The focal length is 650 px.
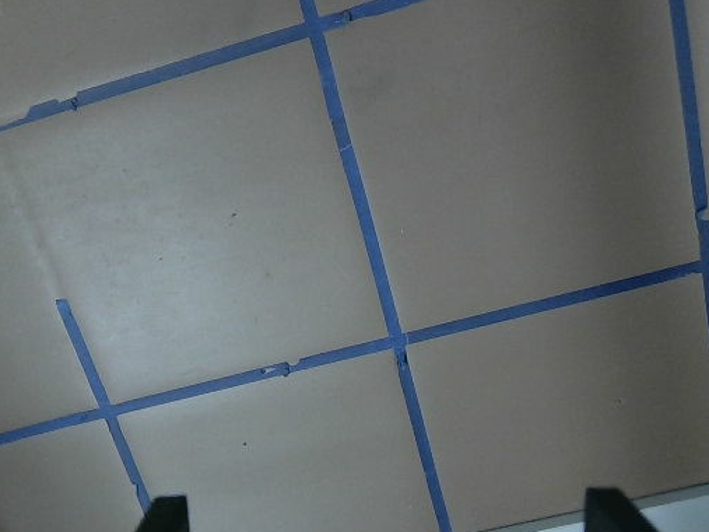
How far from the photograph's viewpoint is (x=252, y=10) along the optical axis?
0.44m

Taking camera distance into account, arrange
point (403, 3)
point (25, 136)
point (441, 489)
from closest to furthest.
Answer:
point (403, 3) → point (25, 136) → point (441, 489)

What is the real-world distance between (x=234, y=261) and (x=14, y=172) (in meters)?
0.17

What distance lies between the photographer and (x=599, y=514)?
0.14 meters

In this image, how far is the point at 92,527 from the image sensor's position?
56.7cm

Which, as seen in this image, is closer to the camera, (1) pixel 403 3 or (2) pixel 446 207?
(1) pixel 403 3

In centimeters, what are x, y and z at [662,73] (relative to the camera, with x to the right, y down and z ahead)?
(21.3, -13.3, 45.2)

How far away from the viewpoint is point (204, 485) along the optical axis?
55.3 centimetres

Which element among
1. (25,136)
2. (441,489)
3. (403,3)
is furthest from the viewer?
(441,489)

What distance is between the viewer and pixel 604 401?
52.6cm

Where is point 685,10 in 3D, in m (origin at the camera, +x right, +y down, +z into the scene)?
(0.223, -0.172, 0.439)

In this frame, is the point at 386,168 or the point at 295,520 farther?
the point at 295,520

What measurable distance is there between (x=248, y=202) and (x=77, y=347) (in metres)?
0.19

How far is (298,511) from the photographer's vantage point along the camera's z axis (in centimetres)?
56.0

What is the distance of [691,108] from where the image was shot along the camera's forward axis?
458mm

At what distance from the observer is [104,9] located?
0.44 meters

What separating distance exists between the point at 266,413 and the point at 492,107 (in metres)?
0.30

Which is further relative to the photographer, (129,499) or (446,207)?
(129,499)

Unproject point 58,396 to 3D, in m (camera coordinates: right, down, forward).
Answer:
(-0.245, 0.108, 0.529)

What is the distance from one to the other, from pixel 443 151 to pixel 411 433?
0.759ft

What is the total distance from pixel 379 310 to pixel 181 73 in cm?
22.7

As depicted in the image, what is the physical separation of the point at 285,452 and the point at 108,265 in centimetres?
21.1

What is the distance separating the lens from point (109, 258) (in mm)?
493
